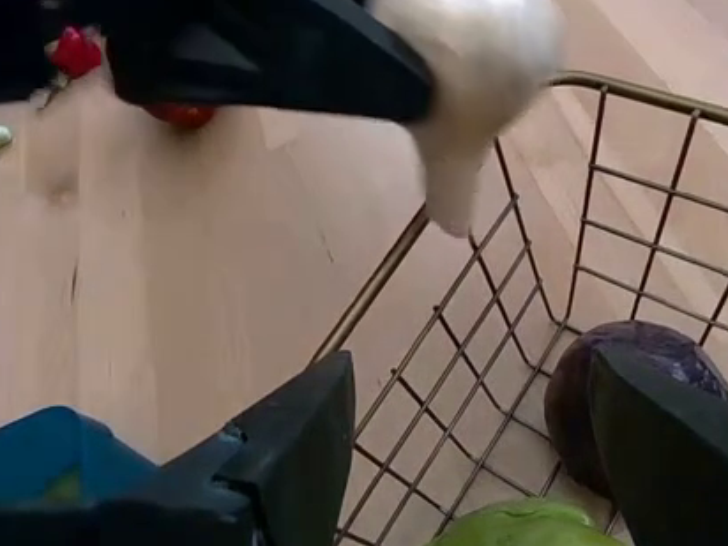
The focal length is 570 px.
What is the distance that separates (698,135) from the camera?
28.8cm

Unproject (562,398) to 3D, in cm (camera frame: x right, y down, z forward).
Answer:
(7.3, 4.6, 20.4)

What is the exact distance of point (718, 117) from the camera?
5.94 inches

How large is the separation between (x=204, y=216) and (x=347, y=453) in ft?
0.963

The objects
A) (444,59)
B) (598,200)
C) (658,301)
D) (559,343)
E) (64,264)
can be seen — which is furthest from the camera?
(64,264)

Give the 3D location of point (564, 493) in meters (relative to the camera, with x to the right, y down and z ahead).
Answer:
(0.083, 0.091, 0.227)

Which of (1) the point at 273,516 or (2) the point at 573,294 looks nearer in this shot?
(1) the point at 273,516

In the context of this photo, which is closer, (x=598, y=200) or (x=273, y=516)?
(x=273, y=516)

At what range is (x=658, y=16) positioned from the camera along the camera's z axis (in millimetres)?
336

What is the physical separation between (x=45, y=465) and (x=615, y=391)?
26.0cm

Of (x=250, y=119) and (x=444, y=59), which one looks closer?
(x=444, y=59)

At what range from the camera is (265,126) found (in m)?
0.394

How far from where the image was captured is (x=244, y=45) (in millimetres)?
139

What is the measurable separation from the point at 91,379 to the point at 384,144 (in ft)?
0.713

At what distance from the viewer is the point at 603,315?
259mm

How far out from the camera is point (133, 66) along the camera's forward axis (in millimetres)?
147

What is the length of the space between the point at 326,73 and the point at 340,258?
193 mm

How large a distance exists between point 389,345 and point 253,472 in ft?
0.738

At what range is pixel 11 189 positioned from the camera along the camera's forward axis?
0.442 metres

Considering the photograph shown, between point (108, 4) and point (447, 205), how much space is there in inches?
3.66

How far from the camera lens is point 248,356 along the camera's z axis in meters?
0.308

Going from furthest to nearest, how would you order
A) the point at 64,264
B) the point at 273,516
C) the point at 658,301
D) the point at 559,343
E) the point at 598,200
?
the point at 64,264 → the point at 598,200 → the point at 559,343 → the point at 658,301 → the point at 273,516

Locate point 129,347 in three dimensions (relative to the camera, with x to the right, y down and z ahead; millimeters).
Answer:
(-132, 42, 336)
